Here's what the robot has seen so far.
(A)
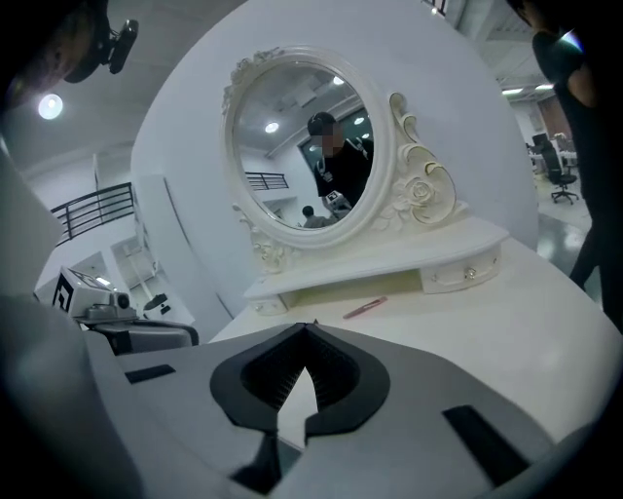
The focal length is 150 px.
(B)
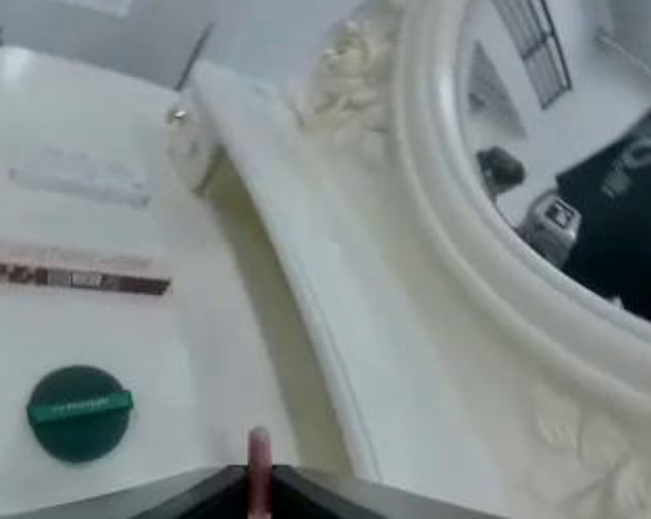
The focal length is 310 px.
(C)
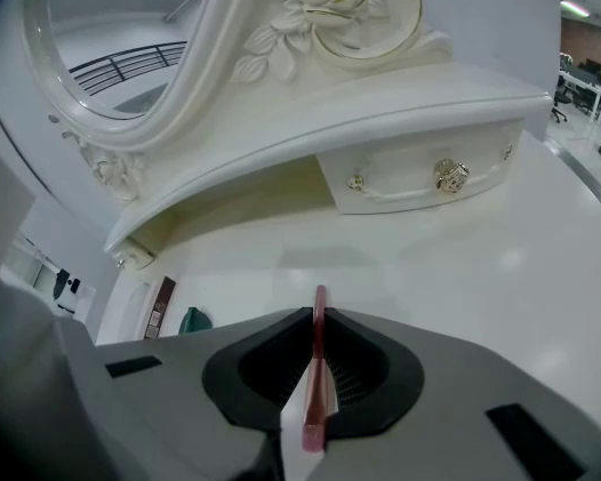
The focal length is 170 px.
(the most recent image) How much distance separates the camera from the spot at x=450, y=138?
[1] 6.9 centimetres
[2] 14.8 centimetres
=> 1
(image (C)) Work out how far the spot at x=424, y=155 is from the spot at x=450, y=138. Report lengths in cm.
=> 2.0 centimetres.
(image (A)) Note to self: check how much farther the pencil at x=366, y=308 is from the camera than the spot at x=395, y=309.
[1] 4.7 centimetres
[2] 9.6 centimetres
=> 1
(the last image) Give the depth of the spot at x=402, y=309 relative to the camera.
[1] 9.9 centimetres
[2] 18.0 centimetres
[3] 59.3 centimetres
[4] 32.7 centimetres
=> 1
